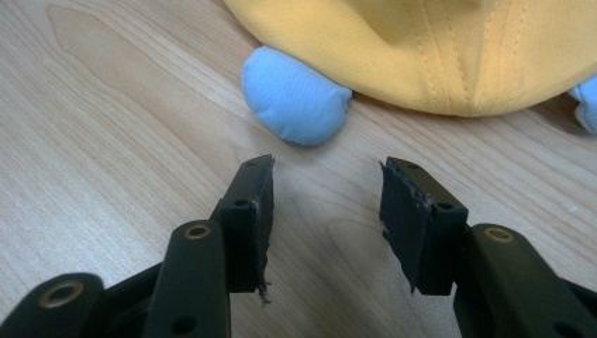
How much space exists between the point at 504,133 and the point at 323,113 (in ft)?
0.263

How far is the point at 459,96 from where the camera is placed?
4.41 inches

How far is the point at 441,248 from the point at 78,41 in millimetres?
176

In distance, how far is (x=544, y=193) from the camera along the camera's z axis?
11.7 cm

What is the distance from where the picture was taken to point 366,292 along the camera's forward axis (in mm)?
101

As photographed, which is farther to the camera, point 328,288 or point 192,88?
point 192,88

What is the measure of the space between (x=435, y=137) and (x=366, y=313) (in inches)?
2.94

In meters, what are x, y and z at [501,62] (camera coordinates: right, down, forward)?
(0.073, -0.038, 0.108)

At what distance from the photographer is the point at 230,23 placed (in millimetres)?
152

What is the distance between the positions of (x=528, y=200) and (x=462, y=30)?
6.9 centimetres

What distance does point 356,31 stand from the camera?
0.385 ft

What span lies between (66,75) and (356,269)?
0.488 feet

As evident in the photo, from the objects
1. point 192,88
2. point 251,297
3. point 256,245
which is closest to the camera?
point 256,245

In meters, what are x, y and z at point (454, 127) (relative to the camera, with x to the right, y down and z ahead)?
(0.066, -0.017, 0.129)

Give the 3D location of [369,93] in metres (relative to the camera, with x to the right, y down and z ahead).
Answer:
(0.029, -0.030, 0.123)

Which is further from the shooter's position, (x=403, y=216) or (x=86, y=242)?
(x=86, y=242)

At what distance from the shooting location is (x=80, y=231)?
0.107m

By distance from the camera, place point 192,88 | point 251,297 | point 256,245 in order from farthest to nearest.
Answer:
point 192,88 > point 251,297 > point 256,245

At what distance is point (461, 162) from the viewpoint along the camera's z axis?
0.122 metres

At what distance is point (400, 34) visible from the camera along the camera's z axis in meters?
0.112

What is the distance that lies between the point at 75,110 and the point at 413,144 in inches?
5.60

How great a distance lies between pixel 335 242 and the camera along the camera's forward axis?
108 millimetres

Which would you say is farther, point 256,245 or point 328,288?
point 328,288
